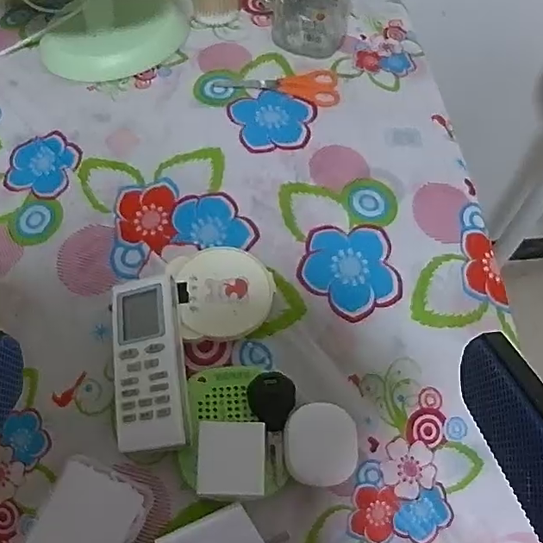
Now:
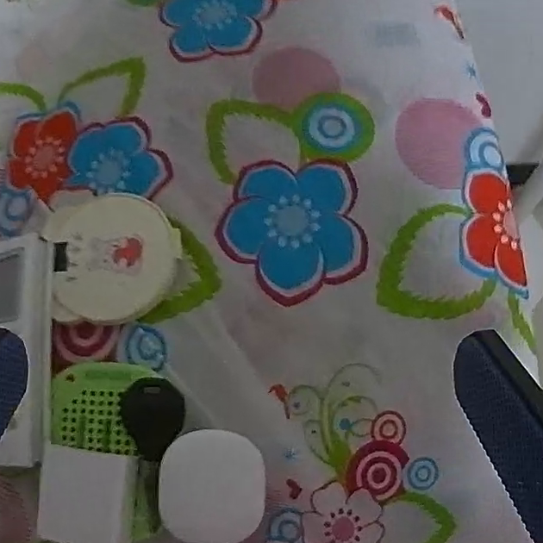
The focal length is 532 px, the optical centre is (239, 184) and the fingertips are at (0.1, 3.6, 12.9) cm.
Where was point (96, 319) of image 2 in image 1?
[216, 337]
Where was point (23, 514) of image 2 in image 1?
[165, 491]
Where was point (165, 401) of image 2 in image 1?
[281, 388]
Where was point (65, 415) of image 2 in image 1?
[200, 406]
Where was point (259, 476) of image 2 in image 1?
[352, 431]
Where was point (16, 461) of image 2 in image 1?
[172, 440]
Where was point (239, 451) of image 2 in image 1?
[338, 415]
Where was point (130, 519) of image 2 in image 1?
[265, 474]
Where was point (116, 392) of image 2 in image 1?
[241, 386]
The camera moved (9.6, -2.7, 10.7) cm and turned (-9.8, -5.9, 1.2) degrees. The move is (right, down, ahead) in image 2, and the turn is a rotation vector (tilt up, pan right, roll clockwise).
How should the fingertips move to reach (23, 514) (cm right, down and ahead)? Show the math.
Same point in image 1: (165, 491)
Lens distortion: too large to triangulate
Depth ≈ 21.3 cm
Right of the camera ≈ -10.8 cm
Down from the camera ≈ 16.5 cm
Offset = (right, down, depth) − fingertips = (-10.8, 16.5, 21.3) − (0.1, 3.6, 12.9) = (-10.9, 12.9, 8.4) cm
Between the fingers? no
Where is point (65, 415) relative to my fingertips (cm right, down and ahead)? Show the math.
Same point in image 1: (200, 406)
Lens distortion: too large to triangulate
Depth ≈ 23.2 cm
Right of the camera ≈ -8.4 cm
Down from the camera ≈ 11.2 cm
Offset = (right, down, depth) − fingertips = (-8.4, 11.2, 23.2) − (0.1, 3.6, 12.9) = (-8.5, 7.6, 10.3) cm
Between the fingers? no
